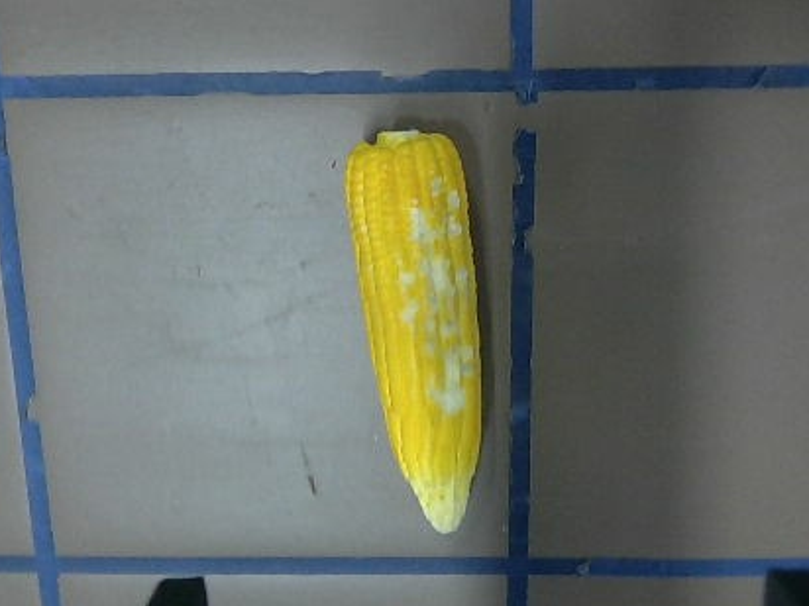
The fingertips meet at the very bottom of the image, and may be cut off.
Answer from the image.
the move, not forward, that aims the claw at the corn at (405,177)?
Left: 1.4 cm, up: 7.2 cm.
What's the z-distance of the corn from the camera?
Approx. 36.8 cm.
